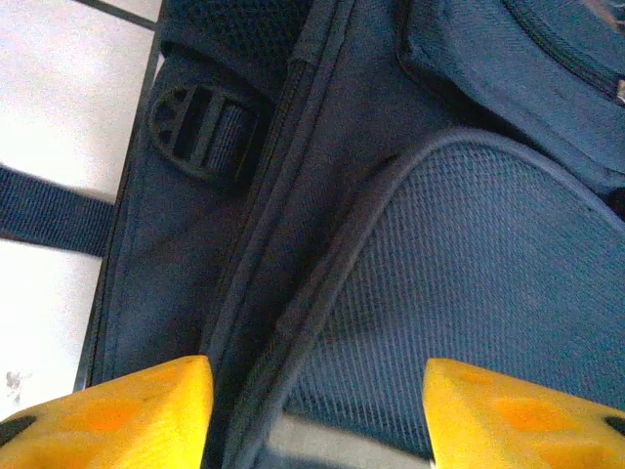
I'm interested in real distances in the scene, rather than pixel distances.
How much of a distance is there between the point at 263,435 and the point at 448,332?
6.2 centimetres

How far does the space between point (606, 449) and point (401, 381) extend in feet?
0.192

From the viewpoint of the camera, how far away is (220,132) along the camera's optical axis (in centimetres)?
13.6

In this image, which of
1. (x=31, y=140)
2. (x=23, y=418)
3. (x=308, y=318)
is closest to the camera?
(x=23, y=418)

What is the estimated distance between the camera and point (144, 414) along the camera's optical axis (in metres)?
0.066

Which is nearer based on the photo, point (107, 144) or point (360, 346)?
point (360, 346)

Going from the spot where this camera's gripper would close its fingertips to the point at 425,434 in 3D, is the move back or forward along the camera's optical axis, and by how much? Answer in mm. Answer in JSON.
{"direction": "forward", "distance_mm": 25}

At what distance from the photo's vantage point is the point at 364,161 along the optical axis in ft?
0.405

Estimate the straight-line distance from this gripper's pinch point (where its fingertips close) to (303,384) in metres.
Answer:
0.010

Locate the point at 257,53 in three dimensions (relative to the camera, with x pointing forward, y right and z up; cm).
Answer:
(13.8, -1.9, 6.6)

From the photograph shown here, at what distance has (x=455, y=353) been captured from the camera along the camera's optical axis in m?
0.120

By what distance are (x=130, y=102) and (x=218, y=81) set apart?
5.2cm

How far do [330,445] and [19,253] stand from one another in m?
0.144

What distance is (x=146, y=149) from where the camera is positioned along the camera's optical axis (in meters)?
0.134

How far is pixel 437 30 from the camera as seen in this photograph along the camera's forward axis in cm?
11.5

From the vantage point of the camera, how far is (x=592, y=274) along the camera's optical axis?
13.6cm

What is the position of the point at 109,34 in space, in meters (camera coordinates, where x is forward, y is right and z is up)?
(0.158, -0.083, 0.083)

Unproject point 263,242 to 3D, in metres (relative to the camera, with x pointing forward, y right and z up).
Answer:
(0.111, -0.014, -0.002)

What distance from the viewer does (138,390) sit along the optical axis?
0.239ft

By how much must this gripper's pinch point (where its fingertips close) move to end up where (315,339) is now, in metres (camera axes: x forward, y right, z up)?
(0.007, 0.000, 0.008)

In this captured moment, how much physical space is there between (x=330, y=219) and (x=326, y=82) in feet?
0.135

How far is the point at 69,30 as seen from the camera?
0.153 meters

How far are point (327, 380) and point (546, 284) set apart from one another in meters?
0.084

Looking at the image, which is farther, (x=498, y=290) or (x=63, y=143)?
(x=63, y=143)

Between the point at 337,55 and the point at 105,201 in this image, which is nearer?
the point at 337,55

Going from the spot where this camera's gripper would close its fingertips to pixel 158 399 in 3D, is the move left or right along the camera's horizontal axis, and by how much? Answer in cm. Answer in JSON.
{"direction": "left", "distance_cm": 2.9}

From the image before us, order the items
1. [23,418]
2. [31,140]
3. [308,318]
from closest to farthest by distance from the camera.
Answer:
1. [23,418]
2. [308,318]
3. [31,140]
